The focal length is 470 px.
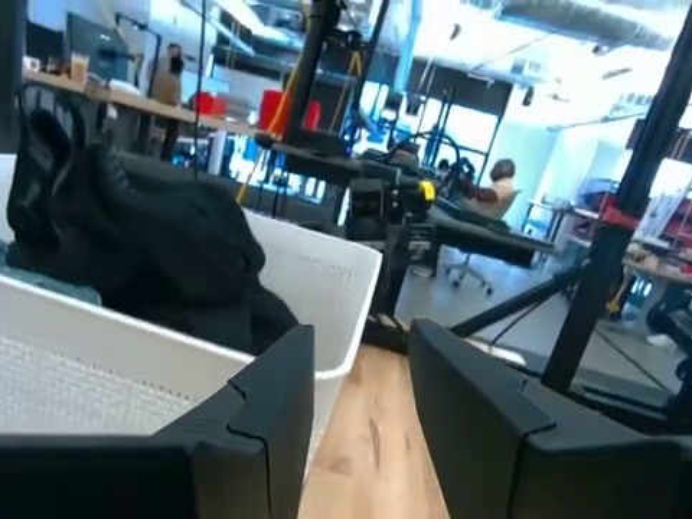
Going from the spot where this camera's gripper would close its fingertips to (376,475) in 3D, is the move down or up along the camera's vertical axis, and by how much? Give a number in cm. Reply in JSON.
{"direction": "down", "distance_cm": 19.0}

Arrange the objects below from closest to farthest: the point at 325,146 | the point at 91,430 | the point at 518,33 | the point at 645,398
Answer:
1. the point at 91,430
2. the point at 645,398
3. the point at 325,146
4. the point at 518,33

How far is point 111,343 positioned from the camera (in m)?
0.188

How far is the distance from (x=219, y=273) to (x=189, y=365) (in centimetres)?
13.1

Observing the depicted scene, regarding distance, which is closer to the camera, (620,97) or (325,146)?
(325,146)

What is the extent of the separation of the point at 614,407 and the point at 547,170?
462.8 centimetres

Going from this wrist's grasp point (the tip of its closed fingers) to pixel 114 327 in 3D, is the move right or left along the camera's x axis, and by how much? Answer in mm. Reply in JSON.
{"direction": "left", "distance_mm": 100}

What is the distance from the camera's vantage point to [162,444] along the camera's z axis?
0.034 meters

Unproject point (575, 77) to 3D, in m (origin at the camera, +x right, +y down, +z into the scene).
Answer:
(2.321, -1.845, 4.811)

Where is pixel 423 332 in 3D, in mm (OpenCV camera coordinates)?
(17, 16, 102)

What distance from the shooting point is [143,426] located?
19.8 centimetres

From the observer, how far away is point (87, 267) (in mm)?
275

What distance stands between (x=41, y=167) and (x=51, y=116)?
3.4 centimetres

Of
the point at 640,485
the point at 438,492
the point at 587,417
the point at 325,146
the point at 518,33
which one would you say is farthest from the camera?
the point at 518,33

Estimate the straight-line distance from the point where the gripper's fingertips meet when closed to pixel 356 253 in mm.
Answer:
352

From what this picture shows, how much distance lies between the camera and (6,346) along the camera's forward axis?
19.7 cm

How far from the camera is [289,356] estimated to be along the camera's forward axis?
83 mm

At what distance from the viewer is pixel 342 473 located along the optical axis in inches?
17.45

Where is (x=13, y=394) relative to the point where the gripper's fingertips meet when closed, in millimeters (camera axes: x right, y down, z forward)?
(-157, 41, 94)

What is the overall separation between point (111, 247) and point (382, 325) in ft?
1.923

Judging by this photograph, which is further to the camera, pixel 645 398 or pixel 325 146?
pixel 325 146

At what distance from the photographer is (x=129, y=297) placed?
287mm

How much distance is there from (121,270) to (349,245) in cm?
23.3

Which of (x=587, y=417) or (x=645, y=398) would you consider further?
(x=645, y=398)

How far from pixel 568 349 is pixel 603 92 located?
494.7 centimetres

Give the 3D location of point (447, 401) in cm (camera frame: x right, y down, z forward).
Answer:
(1.9, 2.6, 8.6)

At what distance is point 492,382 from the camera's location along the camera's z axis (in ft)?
0.241
